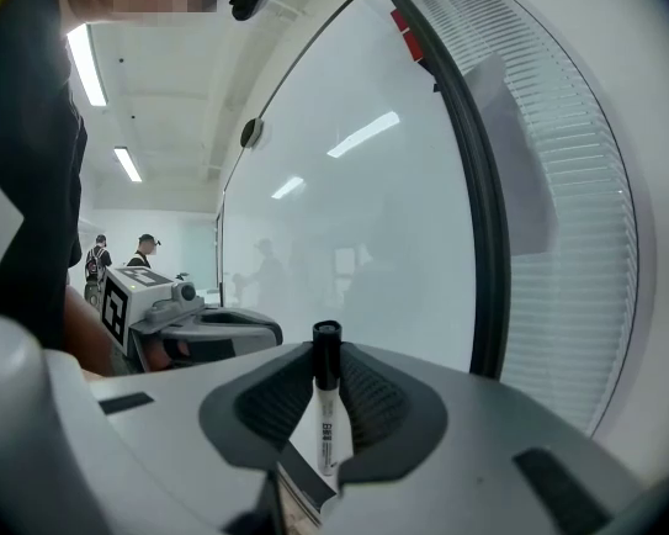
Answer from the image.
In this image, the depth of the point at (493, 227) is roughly 9.2 centimeters.
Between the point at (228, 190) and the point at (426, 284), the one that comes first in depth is the point at (426, 284).
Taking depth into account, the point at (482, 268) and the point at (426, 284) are 4.4 centimeters apart.
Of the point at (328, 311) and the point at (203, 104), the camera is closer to the point at (328, 311).
